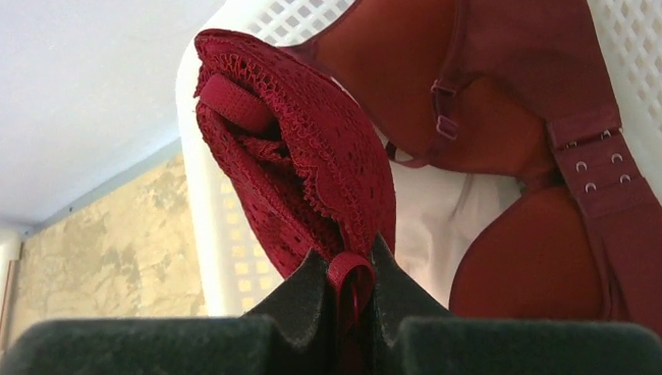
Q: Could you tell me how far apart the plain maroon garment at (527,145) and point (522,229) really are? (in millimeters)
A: 46 mm
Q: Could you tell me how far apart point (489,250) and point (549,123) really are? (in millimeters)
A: 72 mm
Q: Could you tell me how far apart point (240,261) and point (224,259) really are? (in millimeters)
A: 9 mm
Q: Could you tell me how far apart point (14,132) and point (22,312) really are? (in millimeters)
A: 318 mm
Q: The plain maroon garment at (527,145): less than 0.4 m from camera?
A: Yes
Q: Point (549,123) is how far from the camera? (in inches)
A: 8.5 in
